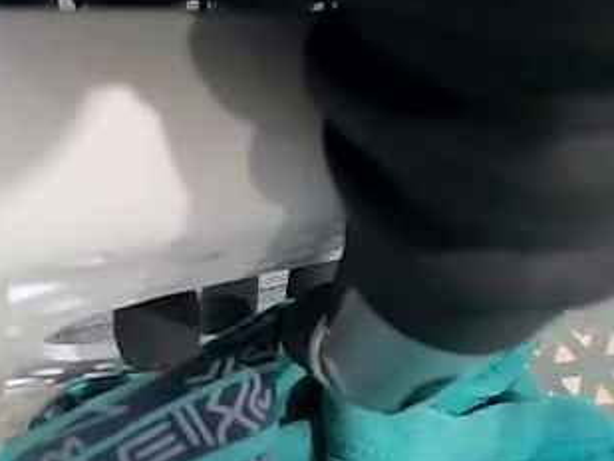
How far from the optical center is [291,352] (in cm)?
11.2

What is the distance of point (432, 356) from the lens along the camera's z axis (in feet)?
0.308

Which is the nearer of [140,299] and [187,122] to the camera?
[187,122]

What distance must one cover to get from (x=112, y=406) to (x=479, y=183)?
7.1cm

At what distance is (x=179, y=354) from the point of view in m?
0.104

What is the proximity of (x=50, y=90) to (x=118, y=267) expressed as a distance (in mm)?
24

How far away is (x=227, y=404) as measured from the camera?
0.342ft

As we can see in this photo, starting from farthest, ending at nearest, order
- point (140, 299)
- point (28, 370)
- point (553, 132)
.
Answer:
point (28, 370) > point (140, 299) > point (553, 132)

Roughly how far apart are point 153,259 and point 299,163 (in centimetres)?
2.1

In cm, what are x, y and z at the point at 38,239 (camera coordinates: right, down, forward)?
(-2.8, 0.1, 6.1)

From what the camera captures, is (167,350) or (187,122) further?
(167,350)

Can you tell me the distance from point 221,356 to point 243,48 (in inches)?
2.27

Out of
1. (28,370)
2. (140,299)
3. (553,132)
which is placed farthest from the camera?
(28,370)

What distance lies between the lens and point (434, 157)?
2.55 inches

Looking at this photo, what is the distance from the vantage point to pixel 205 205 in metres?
0.070

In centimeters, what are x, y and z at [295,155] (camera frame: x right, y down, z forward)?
(-0.2, -0.9, 7.5)

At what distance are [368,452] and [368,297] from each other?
50mm

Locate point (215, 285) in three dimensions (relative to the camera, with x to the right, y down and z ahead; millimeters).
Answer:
(-15, 9, 100)

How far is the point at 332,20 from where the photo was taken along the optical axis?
0.225 ft

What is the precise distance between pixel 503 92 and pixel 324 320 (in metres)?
0.057

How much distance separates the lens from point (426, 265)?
0.256 ft

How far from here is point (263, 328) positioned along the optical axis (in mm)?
112

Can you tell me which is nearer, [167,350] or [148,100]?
[148,100]
